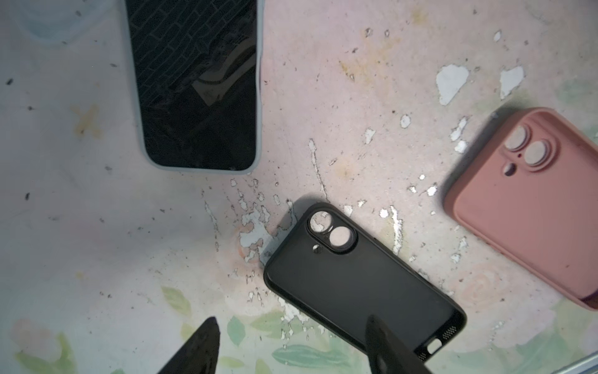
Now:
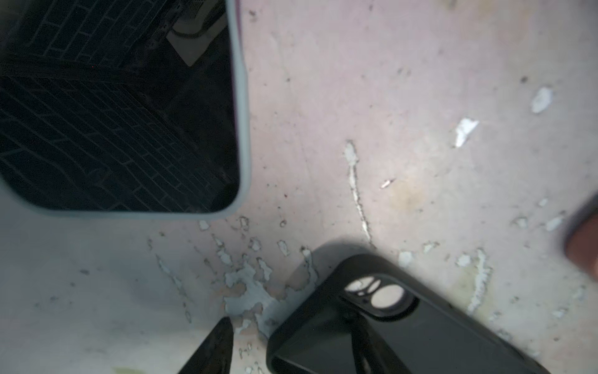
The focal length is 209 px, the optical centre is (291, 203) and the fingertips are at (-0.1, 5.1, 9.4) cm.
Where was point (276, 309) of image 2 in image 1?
[271, 243]
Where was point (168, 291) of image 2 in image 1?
[208, 226]
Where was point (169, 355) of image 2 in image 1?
[200, 277]
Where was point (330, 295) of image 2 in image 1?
[301, 227]
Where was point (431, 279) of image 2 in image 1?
[366, 225]
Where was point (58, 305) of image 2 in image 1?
[141, 233]
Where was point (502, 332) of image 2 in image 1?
[421, 272]
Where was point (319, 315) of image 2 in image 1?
[295, 239]
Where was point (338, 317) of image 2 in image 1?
[307, 246]
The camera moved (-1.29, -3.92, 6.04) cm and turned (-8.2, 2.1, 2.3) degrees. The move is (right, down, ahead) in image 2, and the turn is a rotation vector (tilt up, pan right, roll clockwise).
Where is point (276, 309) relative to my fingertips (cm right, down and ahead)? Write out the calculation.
Match in image 1: (271, 243)
Lens distortion: small
Corrected for the turn = (271, 243) rotated by (8.2, -2.1, -2.3) degrees = (265, 214)
Shift in y = 214 - 309 = -95 px
Pixels from centre = 214 - 203 = 11 px
Depth = (focal length * move down - pixels from centre * move ahead) / shift = (209 * (-3.92) - 11 * 6.04) / (-95) = (-819.28 - 66.44) / (-95) = -885.72 / (-95) = 9.3 cm
Right of the camera: about -0.6 cm
Down from the camera: about 4.3 cm
From the fingertips = (right, down, depth) - fingertips = (-0.6, 4.3, 9.3) - (-0.1, 5.1, 9.4) = (-0.5, -0.8, -0.1) cm
Between the fingers? yes
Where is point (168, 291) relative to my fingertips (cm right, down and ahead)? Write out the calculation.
Match in image 1: (208, 226)
Lens distortion: small
Corrected for the turn = (208, 226) rotated by (8.2, -2.1, -2.3) degrees = (200, 200)
Shift in y = 200 - 291 = -91 px
Pixels from centre = 200 - 203 = -3 px
Depth = (focal length * move down - pixels from centre * move ahead) / shift = (209 * (-3.92) - (-3) * 6.04) / (-91) = (-819.28 - (-18.12)) / (-91) = -801.16 / (-91) = 8.8 cm
Right of the camera: about -5.1 cm
Down from the camera: about 3.4 cm
From the fingertips = (right, down, depth) - fingertips = (-5.1, 3.4, 8.8) - (-0.1, 5.1, 9.4) = (-5.0, -1.7, -0.6) cm
Between the fingers? no
